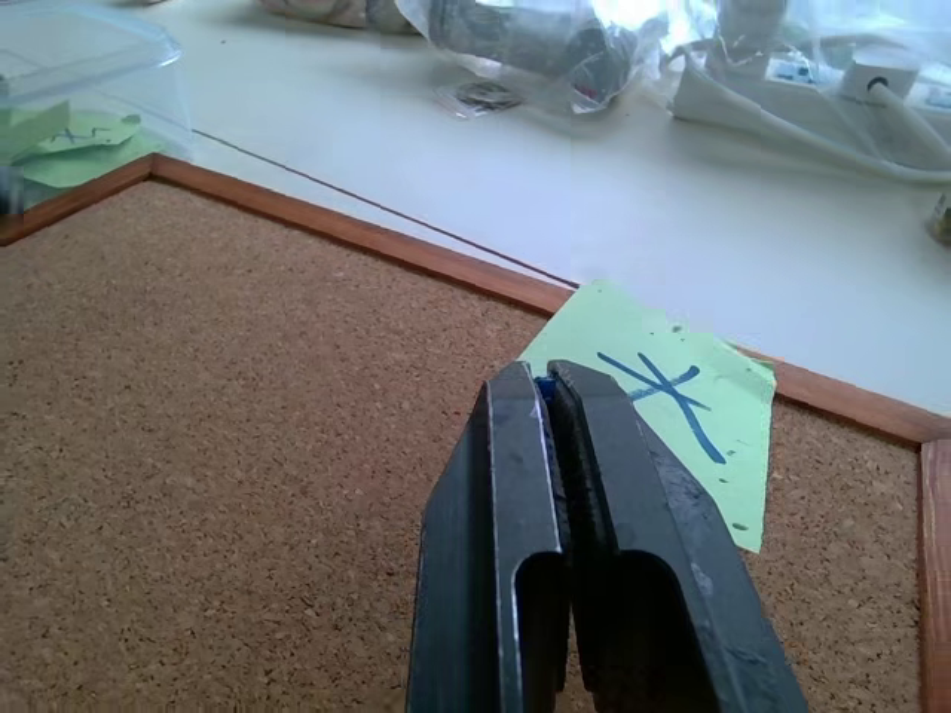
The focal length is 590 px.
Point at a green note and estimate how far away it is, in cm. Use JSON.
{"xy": [667, 409], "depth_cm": 18.3}
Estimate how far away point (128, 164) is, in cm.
30.7
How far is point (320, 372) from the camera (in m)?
0.204
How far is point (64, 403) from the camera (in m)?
0.190
